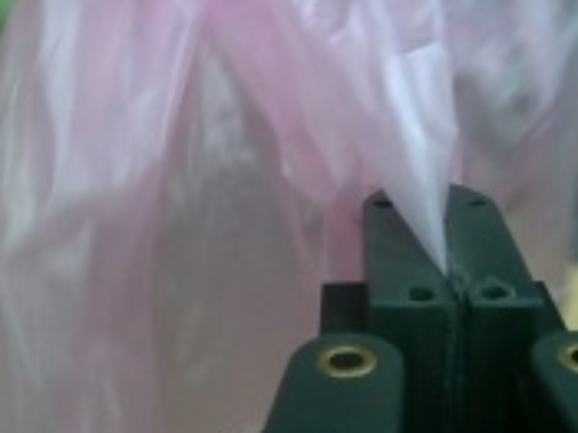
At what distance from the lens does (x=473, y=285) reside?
0.08m

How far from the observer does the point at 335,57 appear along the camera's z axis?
11.4cm

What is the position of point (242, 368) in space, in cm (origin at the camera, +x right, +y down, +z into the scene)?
(-0.8, 2.7, 13.1)

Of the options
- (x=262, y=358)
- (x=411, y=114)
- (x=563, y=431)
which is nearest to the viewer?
(x=563, y=431)

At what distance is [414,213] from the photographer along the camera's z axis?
96mm

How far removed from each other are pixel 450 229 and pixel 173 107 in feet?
0.17

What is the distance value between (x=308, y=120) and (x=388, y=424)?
0.217ft

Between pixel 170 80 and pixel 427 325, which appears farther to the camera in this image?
pixel 170 80

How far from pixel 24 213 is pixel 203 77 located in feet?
0.12

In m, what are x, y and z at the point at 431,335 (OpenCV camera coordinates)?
(0.016, 0.013, 0.078)

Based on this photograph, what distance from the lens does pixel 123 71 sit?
126mm

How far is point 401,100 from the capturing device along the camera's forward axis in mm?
108

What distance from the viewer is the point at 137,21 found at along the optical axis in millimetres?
130

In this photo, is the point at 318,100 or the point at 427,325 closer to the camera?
the point at 427,325

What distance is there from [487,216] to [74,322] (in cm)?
7.2

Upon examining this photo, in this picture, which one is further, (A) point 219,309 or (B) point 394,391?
(A) point 219,309

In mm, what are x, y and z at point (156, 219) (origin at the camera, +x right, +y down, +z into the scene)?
(-22, 0, 125)

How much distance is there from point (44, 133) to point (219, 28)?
0.03 m

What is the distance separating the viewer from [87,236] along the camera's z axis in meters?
0.12

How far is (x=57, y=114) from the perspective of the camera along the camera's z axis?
12.3cm

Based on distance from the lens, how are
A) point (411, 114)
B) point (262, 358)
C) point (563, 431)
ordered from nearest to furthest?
point (563, 431), point (411, 114), point (262, 358)

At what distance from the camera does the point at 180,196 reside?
0.407 ft
